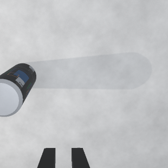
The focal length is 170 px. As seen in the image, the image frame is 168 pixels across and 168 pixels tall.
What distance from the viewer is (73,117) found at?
381mm

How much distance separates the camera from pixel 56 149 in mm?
397

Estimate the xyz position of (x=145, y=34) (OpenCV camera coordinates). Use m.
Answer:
(0.116, -0.096, 0.350)

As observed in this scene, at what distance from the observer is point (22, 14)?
0.31 meters

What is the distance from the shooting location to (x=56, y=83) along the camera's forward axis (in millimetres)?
355

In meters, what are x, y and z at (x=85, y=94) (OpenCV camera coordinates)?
(0.001, 0.022, 0.369)

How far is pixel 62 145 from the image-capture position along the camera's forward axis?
397 millimetres

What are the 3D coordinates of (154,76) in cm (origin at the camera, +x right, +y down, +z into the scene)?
(14.4, -1.6, 37.6)

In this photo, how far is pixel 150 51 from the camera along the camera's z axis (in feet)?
1.18

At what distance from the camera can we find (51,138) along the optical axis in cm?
38.8

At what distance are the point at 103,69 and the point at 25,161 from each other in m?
0.28

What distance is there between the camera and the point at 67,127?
38.6 centimetres

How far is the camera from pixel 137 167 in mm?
437
